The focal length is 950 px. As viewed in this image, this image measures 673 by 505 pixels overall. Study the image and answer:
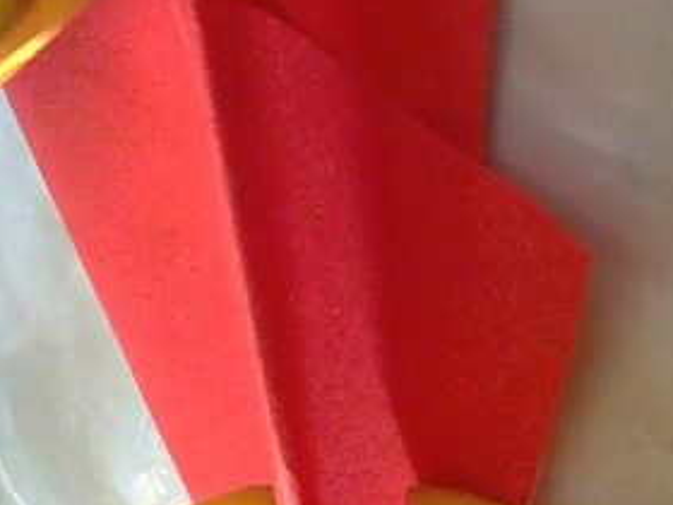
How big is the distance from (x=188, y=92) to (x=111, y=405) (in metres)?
0.064

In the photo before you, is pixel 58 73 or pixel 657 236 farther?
pixel 58 73

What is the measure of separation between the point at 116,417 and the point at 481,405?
0.263 ft

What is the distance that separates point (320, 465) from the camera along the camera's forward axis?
0.095 metres

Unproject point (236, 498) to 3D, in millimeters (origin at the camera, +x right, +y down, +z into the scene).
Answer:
(-9, 22, 87)

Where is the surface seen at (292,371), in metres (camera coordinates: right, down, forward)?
(-0.004, 0.011, 0.092)

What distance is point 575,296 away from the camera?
0.248 ft

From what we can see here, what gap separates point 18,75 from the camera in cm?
12.3

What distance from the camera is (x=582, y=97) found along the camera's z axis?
0.069 m

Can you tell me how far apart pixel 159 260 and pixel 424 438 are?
0.044 m

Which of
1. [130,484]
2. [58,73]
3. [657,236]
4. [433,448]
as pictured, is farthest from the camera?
[130,484]

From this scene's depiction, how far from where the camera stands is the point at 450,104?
0.076 m

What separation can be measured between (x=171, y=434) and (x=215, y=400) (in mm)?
12

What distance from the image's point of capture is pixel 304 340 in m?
0.090

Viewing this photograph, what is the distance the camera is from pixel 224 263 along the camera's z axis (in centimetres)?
10.8

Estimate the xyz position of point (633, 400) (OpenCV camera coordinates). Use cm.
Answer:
(2.3, 1.2, 7.5)

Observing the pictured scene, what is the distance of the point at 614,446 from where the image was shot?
3.08 inches

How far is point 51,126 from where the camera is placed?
12.3cm

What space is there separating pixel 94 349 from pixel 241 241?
0.213ft

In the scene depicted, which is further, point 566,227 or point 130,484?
point 130,484

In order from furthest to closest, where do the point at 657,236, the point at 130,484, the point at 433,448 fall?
the point at 130,484 → the point at 433,448 → the point at 657,236

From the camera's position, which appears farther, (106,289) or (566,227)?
(106,289)

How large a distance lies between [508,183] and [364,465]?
0.033 m
